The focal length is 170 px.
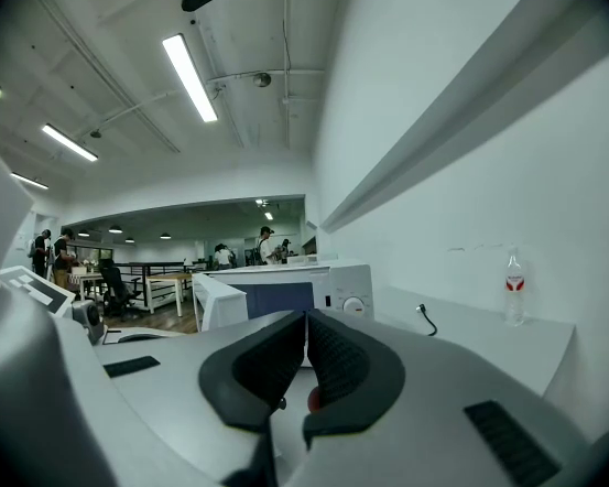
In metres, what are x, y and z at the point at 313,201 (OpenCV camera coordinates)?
(0.154, -0.749, 2.867)

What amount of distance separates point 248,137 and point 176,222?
341.6cm

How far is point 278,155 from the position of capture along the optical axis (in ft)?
9.425

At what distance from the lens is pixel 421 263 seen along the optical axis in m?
0.762

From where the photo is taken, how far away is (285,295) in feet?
1.297

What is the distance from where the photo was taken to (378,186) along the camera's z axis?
109.1 centimetres

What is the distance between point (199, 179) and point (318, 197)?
2311 mm

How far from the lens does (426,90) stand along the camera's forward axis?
0.354m

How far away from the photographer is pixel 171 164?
8.937ft

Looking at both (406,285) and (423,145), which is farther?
(406,285)

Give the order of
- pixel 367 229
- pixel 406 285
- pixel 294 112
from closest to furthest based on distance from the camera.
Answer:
pixel 406 285 → pixel 367 229 → pixel 294 112

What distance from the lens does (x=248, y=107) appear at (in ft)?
6.405

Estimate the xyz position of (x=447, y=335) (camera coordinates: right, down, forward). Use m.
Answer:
(0.404, 0.275, 0.362)

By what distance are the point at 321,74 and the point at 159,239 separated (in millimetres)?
5727

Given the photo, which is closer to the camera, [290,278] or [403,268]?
[290,278]

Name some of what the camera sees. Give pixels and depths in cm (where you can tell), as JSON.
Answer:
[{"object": "open door", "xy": [217, 304]}, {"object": "microwave", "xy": [327, 290], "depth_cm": 34.5}]

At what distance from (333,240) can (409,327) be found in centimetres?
209.5

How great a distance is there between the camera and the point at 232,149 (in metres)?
2.827
